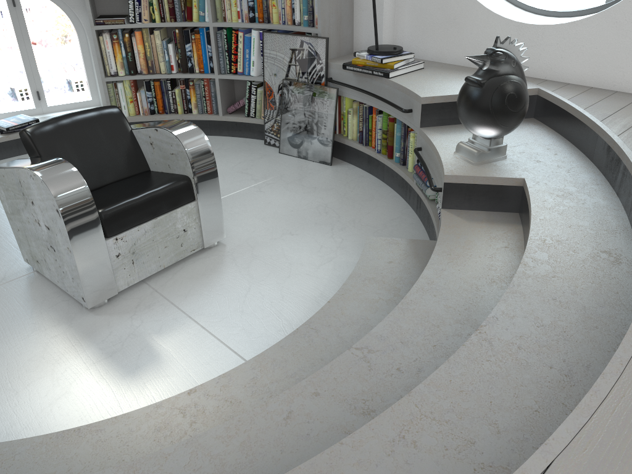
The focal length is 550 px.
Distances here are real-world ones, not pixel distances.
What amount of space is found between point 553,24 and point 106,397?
9.73ft

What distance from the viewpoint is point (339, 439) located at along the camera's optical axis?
1.42 metres

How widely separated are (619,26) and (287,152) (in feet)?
7.47

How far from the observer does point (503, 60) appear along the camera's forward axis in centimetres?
239

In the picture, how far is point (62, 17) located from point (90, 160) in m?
28.6

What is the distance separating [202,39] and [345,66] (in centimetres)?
134

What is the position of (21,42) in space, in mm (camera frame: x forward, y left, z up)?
(4393, 2366, 1432)

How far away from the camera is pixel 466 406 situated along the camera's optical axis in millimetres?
1285

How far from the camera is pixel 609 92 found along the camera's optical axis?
9.73 feet

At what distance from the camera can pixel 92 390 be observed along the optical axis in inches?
81.3

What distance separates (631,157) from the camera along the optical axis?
2154 mm

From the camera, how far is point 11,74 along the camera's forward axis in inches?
1027

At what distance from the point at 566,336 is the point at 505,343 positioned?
6.9 inches

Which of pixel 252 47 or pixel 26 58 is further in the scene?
pixel 26 58

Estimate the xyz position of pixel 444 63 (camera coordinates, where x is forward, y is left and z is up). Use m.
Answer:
(3.68, -0.86, 1.06)

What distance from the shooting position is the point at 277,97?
4.13 meters

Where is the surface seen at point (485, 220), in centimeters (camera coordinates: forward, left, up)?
(245, -76, 0)

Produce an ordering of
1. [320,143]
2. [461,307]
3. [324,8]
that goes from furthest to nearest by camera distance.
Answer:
[320,143] → [324,8] → [461,307]

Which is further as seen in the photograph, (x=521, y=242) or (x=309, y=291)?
(x=309, y=291)

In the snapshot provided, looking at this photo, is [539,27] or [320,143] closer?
[539,27]

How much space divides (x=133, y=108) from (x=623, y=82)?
3.55 meters

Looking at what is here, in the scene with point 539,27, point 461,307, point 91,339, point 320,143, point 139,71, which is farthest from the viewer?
point 139,71

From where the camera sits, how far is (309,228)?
314cm
